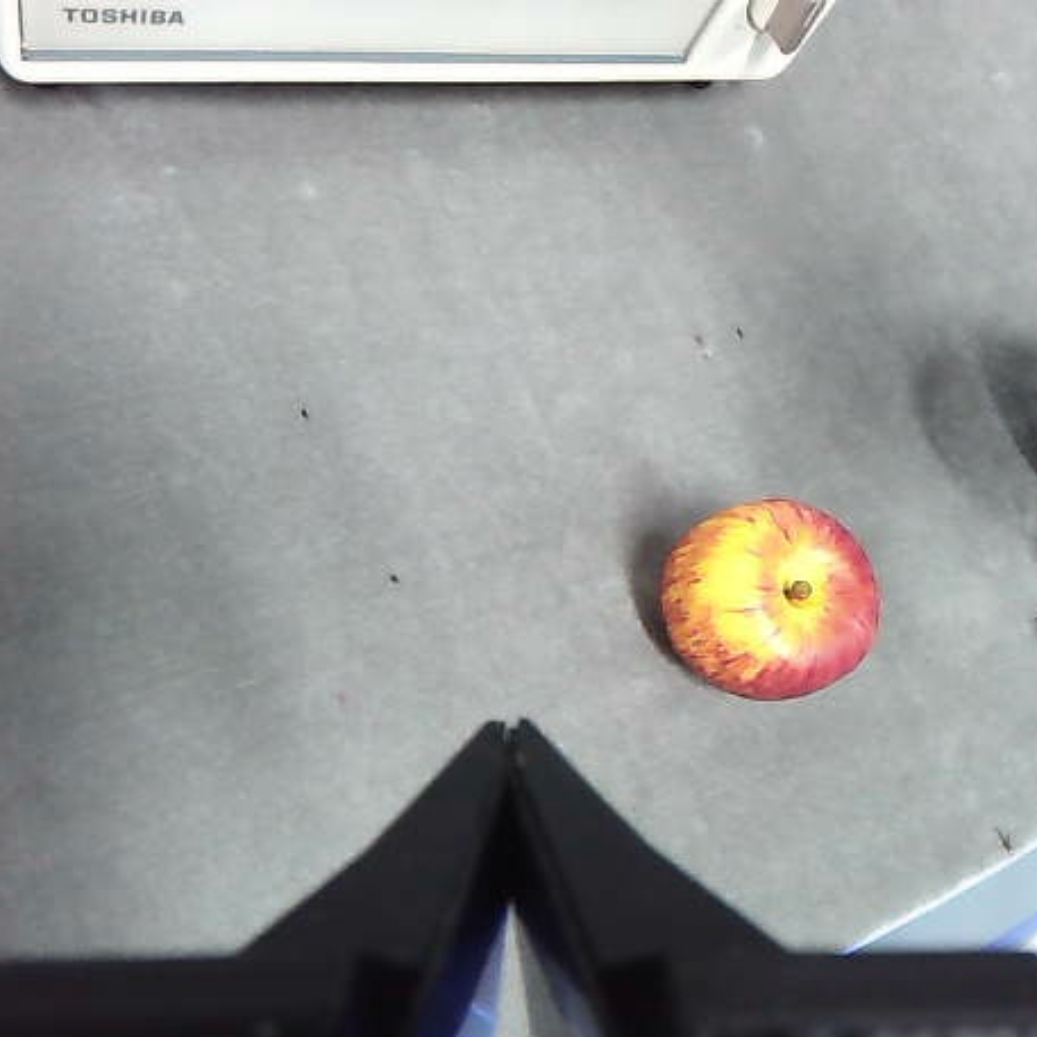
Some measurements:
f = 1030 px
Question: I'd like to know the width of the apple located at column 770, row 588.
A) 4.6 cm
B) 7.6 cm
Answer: B) 7.6 cm

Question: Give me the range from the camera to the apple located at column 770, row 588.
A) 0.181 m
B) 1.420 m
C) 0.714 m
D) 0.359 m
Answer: D) 0.359 m

